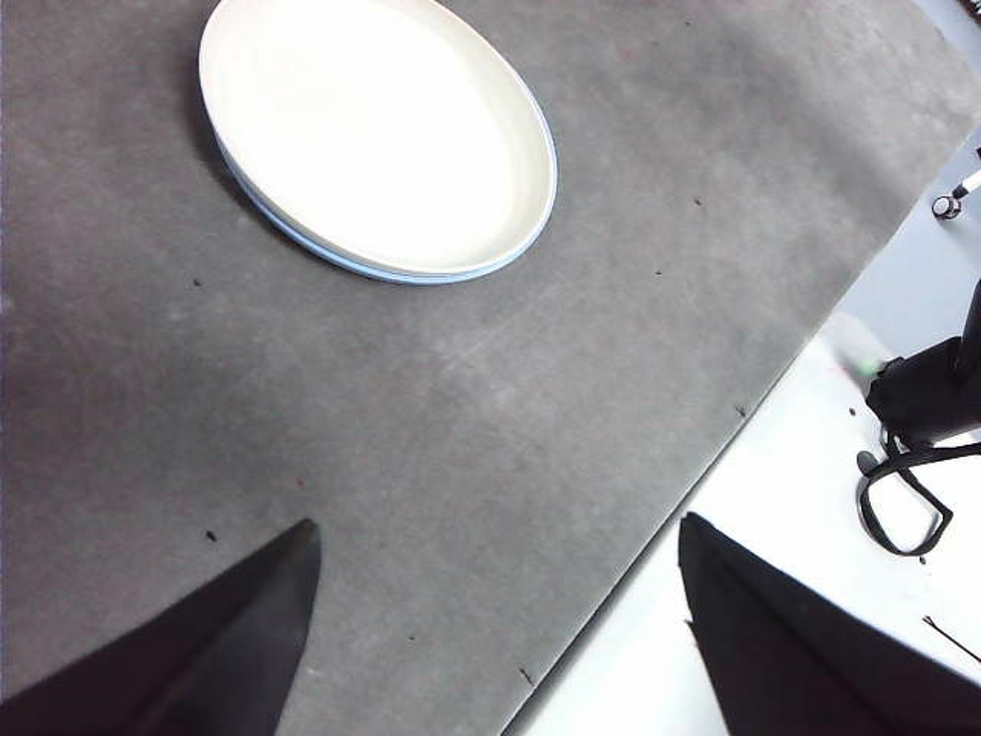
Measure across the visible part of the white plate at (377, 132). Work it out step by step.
Real size: about 19.6 cm
Edge pixels: (216, 142), (552, 142)
Size in the image = 552 - 216 = 336 px
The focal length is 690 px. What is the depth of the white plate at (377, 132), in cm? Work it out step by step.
Distance = focal length * real size / size in the image = 690 * 19.6 / 336 = 40.3 cm
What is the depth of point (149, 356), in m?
0.317
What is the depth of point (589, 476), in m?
0.389
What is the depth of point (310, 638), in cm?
30.3
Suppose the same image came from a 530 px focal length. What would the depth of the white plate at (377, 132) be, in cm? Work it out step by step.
Distance = focal length * real size / size in the image = 530 * 19.6 / 336 = 30.9 cm
